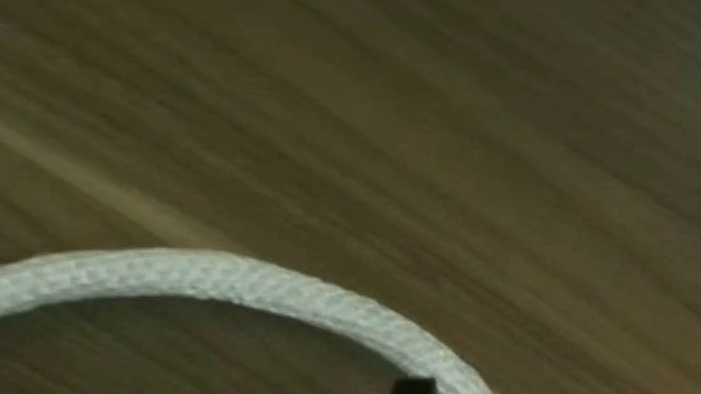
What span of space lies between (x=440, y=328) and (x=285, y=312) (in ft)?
0.150

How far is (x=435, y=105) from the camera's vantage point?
271mm

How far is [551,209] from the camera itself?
27.3cm

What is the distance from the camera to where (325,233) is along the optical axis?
276 millimetres

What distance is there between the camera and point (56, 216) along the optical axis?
27.9 cm

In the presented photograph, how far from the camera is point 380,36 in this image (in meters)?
0.270

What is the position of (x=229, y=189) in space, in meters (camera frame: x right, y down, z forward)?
(-0.033, -0.001, 0.276)

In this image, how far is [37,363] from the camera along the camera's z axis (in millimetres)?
284

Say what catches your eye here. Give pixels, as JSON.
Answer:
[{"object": "thick rope", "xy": [127, 273]}]

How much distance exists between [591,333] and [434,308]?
49mm

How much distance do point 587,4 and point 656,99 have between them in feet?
0.111

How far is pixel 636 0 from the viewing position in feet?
0.872

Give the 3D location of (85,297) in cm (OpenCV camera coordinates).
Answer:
(-7.4, 2.9, 28.1)

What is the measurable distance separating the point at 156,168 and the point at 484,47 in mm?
98

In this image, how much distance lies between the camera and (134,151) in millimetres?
276
